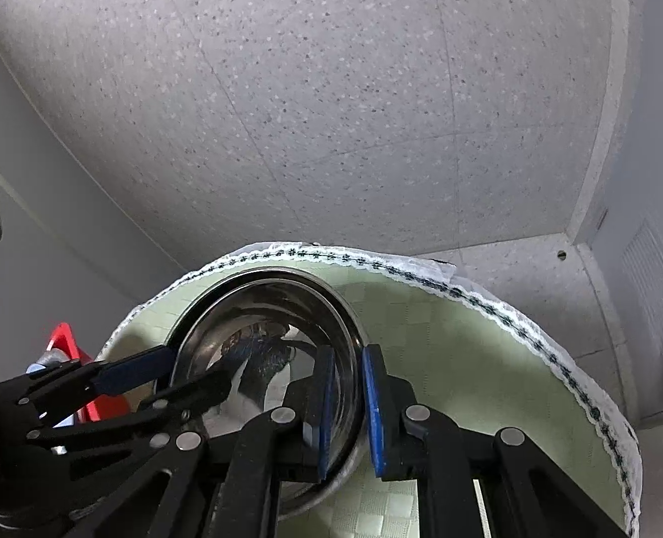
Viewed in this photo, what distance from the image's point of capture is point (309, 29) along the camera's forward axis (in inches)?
23.04

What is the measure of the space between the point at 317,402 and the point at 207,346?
0.124 metres

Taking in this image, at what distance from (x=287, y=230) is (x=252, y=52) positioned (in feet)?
2.310

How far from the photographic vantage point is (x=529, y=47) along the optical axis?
531 millimetres

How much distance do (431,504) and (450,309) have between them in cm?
15.4

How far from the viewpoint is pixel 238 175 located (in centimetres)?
98.6

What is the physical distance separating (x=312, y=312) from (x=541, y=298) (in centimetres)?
114.6

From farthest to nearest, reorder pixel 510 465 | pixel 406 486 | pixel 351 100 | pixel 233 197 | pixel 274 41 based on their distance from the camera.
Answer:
pixel 233 197 → pixel 351 100 → pixel 274 41 → pixel 406 486 → pixel 510 465

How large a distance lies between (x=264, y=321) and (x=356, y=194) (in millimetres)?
915

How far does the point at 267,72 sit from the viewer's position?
0.685m

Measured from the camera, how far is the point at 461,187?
970mm

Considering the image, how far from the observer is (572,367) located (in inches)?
5.43

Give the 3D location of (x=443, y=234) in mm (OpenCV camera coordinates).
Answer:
(447, -140, 1175)

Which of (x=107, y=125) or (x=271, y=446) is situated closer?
(x=271, y=446)

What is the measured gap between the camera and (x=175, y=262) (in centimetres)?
142.5

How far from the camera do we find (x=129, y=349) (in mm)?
295

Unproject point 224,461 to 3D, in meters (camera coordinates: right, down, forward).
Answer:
(-0.030, 0.052, 0.068)

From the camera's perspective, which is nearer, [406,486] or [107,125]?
[406,486]

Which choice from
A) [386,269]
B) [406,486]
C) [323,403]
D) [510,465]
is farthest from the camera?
[386,269]

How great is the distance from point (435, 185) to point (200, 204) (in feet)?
2.839

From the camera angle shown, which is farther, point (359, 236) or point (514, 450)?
point (359, 236)

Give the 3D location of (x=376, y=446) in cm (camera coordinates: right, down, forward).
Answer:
(1.2, 4.8, 7.2)

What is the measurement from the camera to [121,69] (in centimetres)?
61.2
